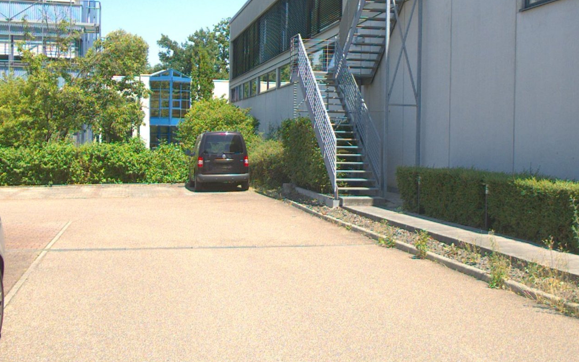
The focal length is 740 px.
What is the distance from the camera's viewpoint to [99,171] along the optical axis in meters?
27.3

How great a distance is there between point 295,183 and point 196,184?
3.89 metres

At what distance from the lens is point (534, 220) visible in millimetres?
10639

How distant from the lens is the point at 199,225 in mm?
14835

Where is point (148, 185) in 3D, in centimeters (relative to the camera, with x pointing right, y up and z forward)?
(-507, -15, 2706)

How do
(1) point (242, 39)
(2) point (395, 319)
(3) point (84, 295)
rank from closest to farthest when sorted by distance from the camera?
1. (2) point (395, 319)
2. (3) point (84, 295)
3. (1) point (242, 39)

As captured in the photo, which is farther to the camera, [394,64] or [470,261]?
[394,64]

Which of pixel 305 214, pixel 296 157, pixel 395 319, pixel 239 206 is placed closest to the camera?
pixel 395 319

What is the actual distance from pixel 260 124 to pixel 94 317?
2892 cm

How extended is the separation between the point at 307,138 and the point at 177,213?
411cm

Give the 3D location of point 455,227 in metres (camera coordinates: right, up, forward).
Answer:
(2.76, -0.73, 12.30)

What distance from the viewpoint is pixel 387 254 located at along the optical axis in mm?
11075

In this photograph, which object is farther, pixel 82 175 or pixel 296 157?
pixel 82 175

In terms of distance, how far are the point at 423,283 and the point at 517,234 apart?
3.18 metres

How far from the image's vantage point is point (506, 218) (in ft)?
37.8

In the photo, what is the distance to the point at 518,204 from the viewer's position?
36.5 ft

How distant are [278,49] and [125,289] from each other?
29.2m

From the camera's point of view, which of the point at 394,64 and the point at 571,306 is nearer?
the point at 571,306

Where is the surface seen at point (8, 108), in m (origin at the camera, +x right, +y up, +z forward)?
(-10.10, 2.51, 27.09)

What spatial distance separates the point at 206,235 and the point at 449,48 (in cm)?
701

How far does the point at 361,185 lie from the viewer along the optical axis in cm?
1920

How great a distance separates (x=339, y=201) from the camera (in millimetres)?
16938

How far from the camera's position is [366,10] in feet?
72.7
